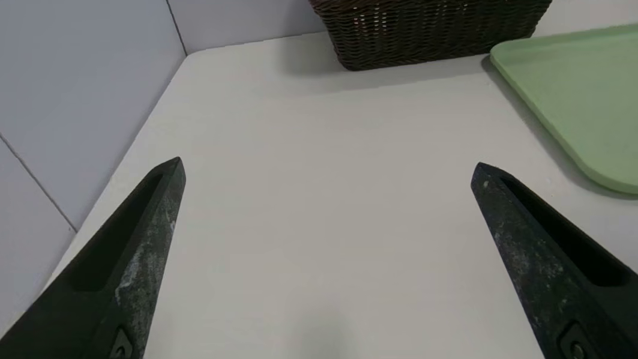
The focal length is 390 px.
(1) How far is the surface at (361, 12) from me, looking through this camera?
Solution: about 424 mm
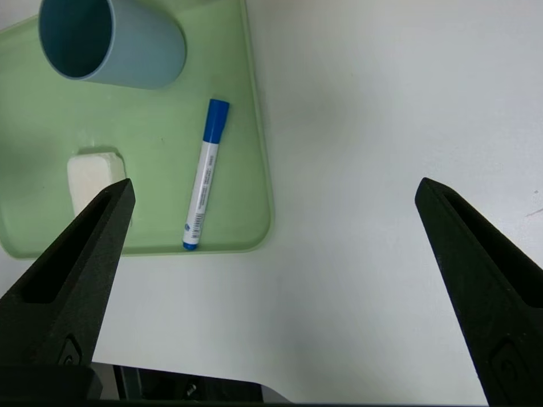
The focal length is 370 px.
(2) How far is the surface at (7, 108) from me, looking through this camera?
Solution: about 422 mm
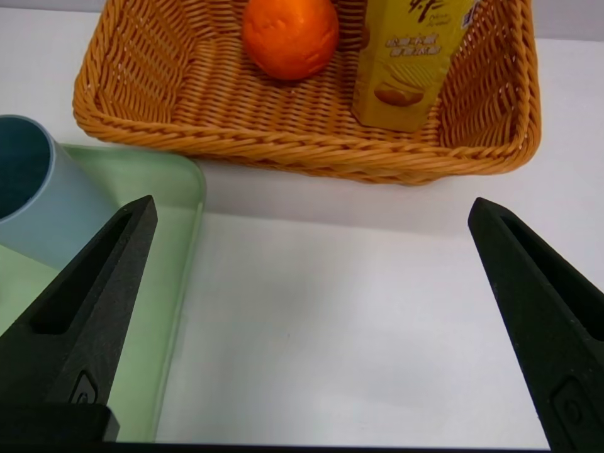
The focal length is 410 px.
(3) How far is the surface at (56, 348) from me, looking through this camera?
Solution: about 66 mm
